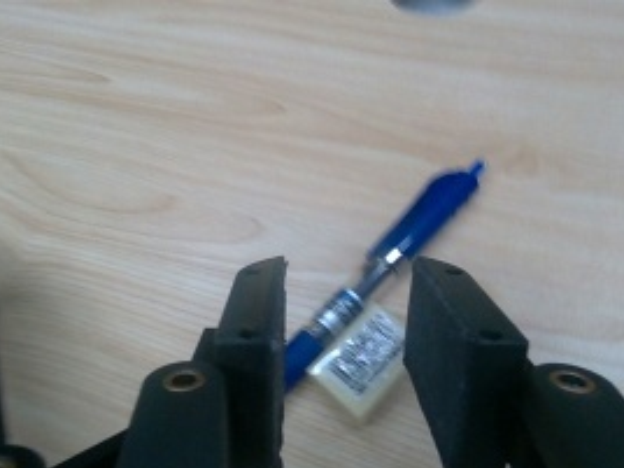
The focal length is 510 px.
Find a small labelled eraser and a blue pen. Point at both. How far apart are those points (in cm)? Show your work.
Small labelled eraser: pixel (357, 369), depth ≈ 15.4 cm
Blue pen: pixel (448, 192), depth ≈ 18.3 cm
Offset in the image plane ≈ 6.9 cm
Depth offset = 18.3 - 15.4 = 2.9 cm
Distance = sqrt(offset in the image plane^2 + depth offset^2) = sqrt(6.9^2 + 2.9^2) = 7.5 cm
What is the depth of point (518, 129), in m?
0.203
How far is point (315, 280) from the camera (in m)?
0.185
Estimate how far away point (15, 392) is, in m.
0.181
